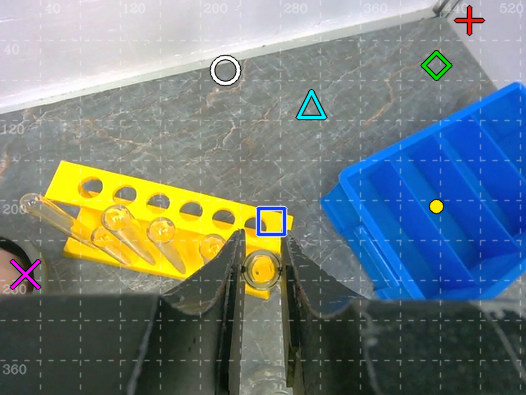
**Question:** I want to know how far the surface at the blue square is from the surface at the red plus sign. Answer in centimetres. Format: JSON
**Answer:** {"answer_cm": 61}

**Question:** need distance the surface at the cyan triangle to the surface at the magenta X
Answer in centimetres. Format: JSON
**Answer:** {"answer_cm": 41}

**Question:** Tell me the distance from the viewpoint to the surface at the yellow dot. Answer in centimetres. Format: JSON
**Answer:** {"answer_cm": 46}

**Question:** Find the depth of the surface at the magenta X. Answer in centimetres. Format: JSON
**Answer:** {"answer_cm": 30}

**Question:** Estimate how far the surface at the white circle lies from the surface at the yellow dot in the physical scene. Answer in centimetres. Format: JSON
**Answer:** {"answer_cm": 37}

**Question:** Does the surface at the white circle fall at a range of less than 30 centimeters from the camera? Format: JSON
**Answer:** {"answer": false}

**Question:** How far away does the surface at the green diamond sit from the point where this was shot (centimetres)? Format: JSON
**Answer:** {"answer_cm": 57}

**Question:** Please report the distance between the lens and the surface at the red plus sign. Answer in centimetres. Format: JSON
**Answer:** {"answer_cm": 62}

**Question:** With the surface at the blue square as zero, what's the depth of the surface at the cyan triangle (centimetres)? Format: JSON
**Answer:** {"answer_cm": 17}

